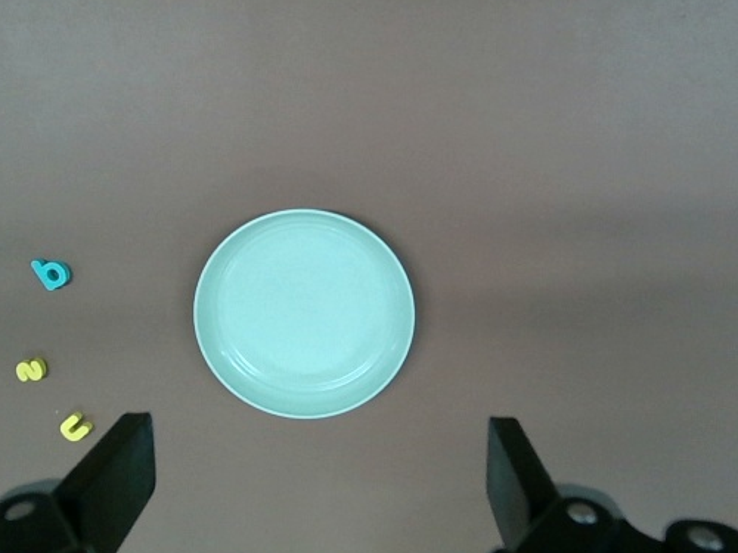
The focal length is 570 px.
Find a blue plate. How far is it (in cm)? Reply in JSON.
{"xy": [303, 307], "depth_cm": 53.3}
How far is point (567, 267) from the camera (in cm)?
52.7
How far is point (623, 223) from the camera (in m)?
0.519
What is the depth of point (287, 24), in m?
0.487
